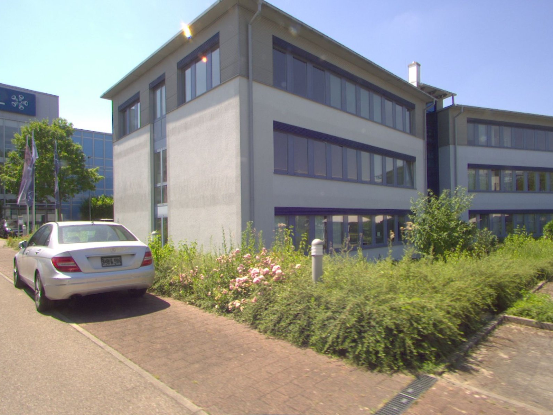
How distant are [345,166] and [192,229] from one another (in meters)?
7.76

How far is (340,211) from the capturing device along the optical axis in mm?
15819

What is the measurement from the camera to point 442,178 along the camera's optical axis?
24657 millimetres

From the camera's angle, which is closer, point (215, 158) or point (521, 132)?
point (215, 158)

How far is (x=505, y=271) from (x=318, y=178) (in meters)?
9.37

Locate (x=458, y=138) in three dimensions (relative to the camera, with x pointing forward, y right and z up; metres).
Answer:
(24.26, 12.87, 4.70)

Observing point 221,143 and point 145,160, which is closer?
point 221,143

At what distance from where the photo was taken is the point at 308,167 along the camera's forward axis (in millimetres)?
14655

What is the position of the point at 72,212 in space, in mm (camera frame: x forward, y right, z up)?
(38898, -23540, -549)

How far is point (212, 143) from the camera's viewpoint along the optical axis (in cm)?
1330

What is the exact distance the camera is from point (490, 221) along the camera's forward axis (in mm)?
25320

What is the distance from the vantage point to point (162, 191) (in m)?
17.7

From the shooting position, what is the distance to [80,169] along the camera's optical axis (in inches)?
1190

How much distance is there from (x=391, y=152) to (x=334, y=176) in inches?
208

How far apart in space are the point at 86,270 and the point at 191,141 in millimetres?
9990

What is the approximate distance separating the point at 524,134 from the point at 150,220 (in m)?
28.1

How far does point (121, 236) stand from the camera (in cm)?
606

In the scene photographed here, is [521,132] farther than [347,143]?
Yes

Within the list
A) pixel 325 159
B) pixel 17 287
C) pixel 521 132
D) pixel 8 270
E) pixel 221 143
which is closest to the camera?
pixel 17 287

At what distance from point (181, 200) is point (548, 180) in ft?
94.7

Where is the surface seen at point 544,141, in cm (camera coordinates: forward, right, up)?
(2747, 2142, 508)

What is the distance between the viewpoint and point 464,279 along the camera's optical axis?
5.27 m

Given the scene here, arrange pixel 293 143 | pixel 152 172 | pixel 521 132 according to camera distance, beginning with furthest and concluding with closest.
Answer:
pixel 521 132 > pixel 152 172 > pixel 293 143
